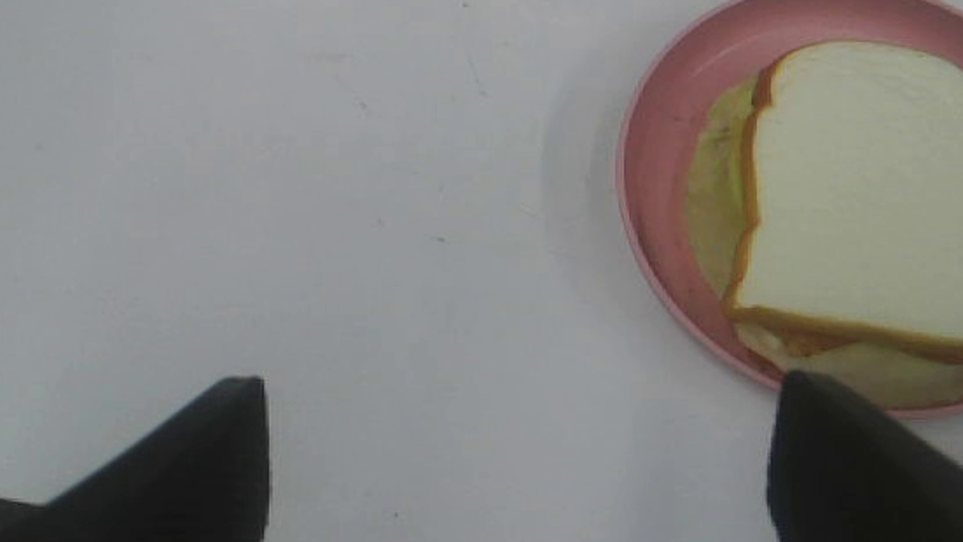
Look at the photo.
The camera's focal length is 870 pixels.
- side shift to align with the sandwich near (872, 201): 14.6 centimetres to the right
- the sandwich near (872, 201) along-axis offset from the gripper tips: 22.6 centimetres
